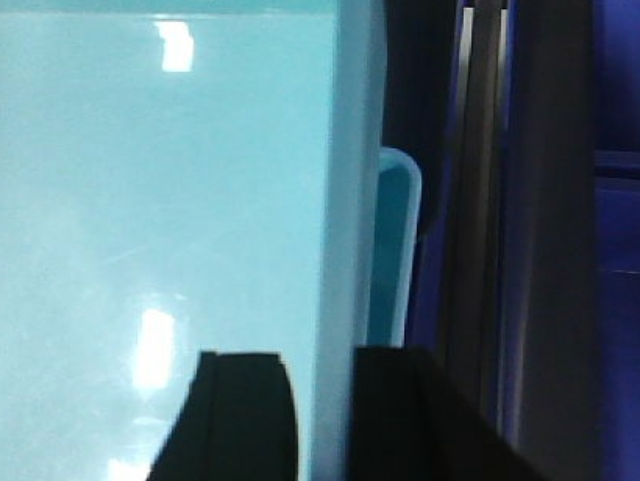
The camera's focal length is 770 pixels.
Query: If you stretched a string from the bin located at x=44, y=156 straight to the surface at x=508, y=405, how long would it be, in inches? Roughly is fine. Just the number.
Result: 8
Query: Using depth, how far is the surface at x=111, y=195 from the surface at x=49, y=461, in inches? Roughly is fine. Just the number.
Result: 3
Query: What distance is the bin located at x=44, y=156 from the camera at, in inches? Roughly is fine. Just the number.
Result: 8
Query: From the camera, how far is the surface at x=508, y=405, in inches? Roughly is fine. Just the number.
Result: 13
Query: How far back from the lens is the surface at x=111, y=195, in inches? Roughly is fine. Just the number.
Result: 8
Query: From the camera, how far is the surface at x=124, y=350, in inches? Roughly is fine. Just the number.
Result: 8
